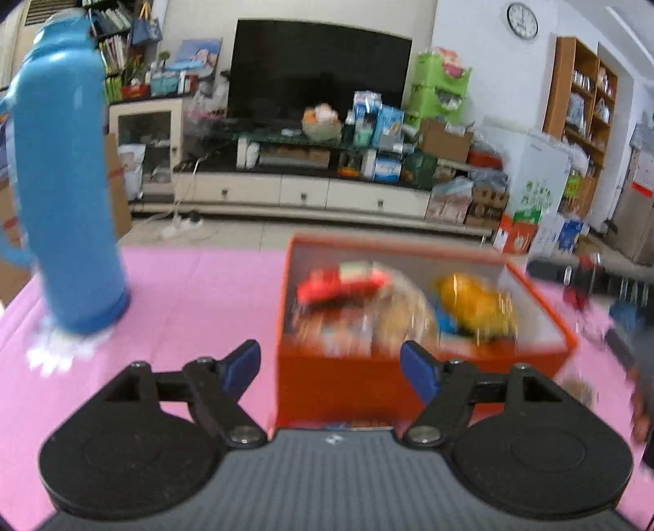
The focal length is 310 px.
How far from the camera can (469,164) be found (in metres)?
1.680

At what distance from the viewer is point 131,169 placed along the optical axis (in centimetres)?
130.1

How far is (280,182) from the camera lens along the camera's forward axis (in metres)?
1.456

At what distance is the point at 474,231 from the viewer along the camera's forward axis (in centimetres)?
174.7

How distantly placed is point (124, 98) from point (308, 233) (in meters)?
1.344

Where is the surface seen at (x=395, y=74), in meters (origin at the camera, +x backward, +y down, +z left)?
(-1.482, -1.141, -0.343)

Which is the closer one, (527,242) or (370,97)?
(370,97)

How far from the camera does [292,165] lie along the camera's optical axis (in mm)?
1512

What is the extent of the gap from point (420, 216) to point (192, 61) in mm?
1751

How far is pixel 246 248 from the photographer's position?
1334 millimetres

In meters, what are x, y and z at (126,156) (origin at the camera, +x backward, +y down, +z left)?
(-1.259, -0.616, 1.124)

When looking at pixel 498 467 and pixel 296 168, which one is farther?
pixel 296 168

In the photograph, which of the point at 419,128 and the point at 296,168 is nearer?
the point at 296,168

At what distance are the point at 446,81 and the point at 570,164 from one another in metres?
1.067

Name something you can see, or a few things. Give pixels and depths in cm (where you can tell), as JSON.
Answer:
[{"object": "tall blue thermos", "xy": [70, 196]}, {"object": "orange box", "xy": [352, 388], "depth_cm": 21.4}, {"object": "yellow packet", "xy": [474, 302], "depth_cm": 29.2}, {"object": "red packet", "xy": [339, 282], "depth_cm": 27.9}]

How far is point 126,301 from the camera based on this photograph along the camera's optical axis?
34.1cm

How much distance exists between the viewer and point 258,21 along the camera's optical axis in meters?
1.238

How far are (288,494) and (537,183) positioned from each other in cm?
218.8
